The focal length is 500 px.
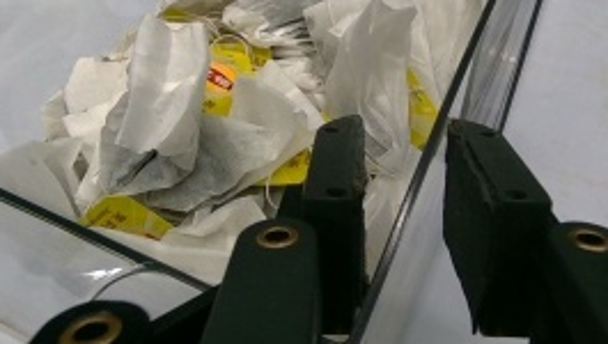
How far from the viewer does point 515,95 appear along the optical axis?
23.4 centimetres

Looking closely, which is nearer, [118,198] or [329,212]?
[329,212]

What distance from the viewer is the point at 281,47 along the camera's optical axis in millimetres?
185

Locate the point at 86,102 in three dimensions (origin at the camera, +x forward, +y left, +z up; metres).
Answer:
(0.174, 0.072, 0.024)

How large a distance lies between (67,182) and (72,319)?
98mm

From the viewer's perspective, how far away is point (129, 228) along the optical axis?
0.129 metres

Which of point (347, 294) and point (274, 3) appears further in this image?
point (274, 3)

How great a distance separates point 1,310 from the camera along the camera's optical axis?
190 mm

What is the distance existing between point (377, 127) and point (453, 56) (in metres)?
0.046

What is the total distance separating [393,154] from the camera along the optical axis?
13.7cm

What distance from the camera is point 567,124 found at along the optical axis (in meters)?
0.221

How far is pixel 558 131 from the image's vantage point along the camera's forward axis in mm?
219

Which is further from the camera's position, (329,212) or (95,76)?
(95,76)

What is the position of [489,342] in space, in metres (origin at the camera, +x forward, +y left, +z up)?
(0.165, -0.063, -0.058)

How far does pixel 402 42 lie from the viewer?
0.136m

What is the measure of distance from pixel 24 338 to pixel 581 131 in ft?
0.778

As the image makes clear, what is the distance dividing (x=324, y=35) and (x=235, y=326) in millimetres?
132
